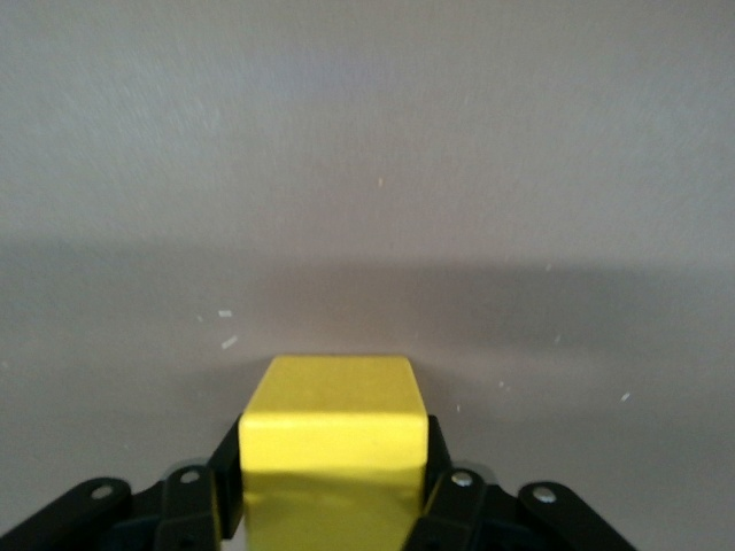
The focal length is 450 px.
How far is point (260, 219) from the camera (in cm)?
15.4
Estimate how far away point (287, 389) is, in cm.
13.2
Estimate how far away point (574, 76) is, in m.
0.147
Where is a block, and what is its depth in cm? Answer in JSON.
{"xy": [335, 425], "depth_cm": 11.7}
